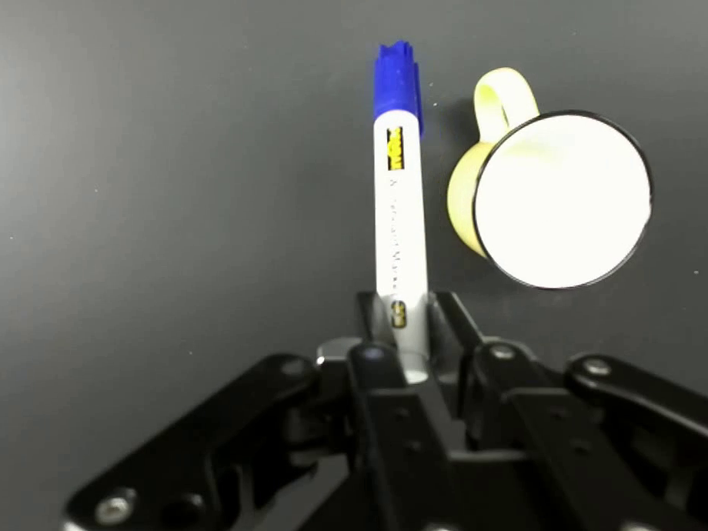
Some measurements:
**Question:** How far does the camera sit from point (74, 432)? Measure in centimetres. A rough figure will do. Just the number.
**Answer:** 41

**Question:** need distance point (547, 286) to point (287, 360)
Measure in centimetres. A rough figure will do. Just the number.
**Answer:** 23

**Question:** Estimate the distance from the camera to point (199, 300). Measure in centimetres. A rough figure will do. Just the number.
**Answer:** 40

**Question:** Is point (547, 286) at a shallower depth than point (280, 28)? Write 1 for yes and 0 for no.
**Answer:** 1

